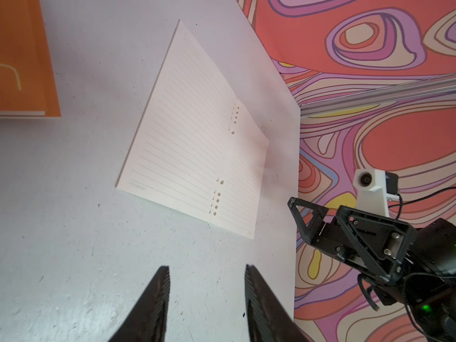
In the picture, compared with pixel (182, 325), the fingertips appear higher.
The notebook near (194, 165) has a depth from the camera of 25 cm.
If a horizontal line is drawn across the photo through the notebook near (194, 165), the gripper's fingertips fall below it.
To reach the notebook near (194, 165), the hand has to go left.
